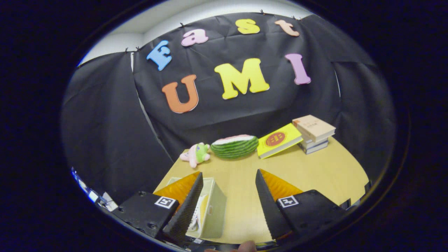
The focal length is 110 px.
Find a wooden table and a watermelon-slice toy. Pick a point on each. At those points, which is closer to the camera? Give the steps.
Wooden table: at (315, 171), depth ≈ 36.6 cm
Watermelon-slice toy: at (234, 146), depth ≈ 61.4 cm
Comparison: 36.6 < 61.4
Answer: wooden table
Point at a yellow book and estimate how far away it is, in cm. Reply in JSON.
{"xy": [279, 140], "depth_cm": 59.8}
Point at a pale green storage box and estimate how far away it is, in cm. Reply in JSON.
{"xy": [213, 210], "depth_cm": 25.6}
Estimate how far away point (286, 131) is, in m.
0.620
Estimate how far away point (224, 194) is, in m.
0.428
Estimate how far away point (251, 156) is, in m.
0.663
